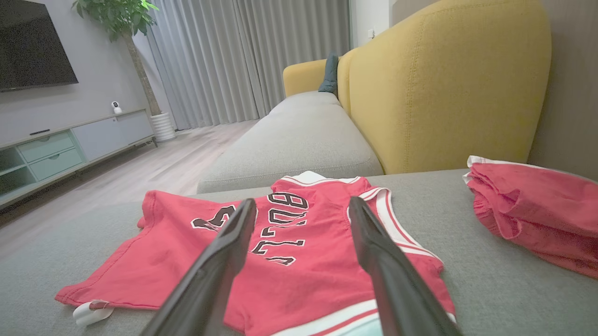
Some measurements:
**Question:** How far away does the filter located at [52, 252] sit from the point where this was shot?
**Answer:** I can't see the filter here.

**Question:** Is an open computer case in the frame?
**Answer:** no

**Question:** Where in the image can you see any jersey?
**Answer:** [304, 262]

